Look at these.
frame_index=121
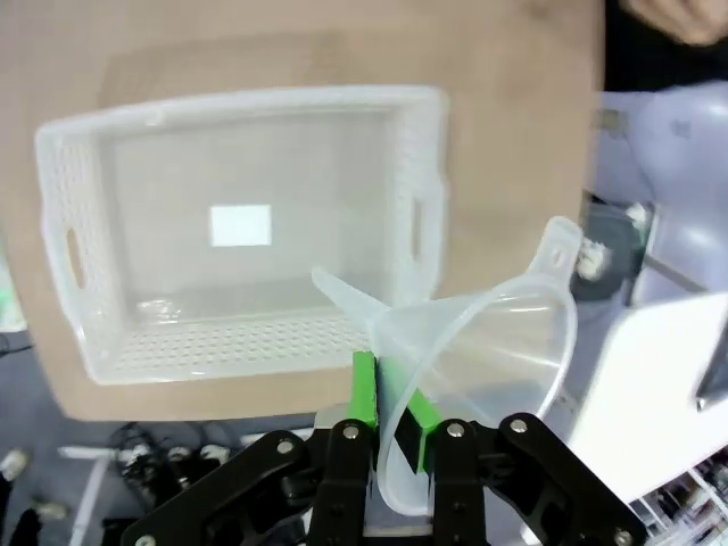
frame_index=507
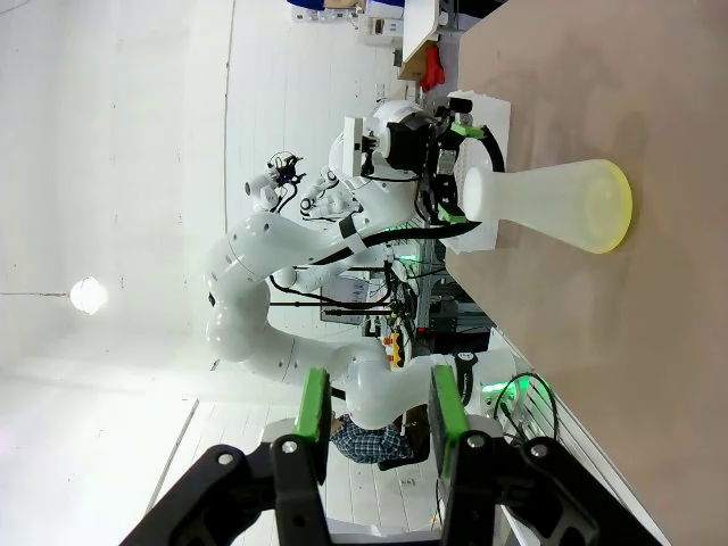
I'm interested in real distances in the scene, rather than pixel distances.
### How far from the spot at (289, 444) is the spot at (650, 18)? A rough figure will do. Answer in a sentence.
Going straight from the spot at (650, 18) to the spot at (289, 444) covers 47 cm.

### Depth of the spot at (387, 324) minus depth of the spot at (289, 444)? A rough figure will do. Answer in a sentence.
The distance from the camera to the spot at (387, 324) exceeds that to the spot at (289, 444) by 248 cm.

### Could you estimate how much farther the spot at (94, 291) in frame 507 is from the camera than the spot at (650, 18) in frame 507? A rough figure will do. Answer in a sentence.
The spot at (94, 291) in frame 507 is more remote from the camera than the spot at (650, 18) in frame 507 by 283 cm.

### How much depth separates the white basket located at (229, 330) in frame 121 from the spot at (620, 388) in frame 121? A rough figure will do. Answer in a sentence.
The front-to-back separation from the white basket located at (229, 330) in frame 121 back to the spot at (620, 388) in frame 121 is 20 cm.

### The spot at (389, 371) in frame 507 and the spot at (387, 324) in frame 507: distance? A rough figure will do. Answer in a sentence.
distance from the spot at (389, 371) in frame 507 to the spot at (387, 324) in frame 507 is roughly 172 cm

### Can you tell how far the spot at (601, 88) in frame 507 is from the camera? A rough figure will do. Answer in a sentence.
The z-distance from the camera to the spot at (601, 88) in frame 507 is 39 cm.

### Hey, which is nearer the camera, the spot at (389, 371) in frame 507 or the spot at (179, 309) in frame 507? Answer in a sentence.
Between the spot at (389, 371) in frame 507 and the spot at (179, 309) in frame 507, the one more in the foreground is the spot at (389, 371) in frame 507.

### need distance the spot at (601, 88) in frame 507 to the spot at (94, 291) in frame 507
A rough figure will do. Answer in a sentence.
The actual distance between the spot at (601, 88) in frame 507 and the spot at (94, 291) in frame 507 is close to 385 cm.

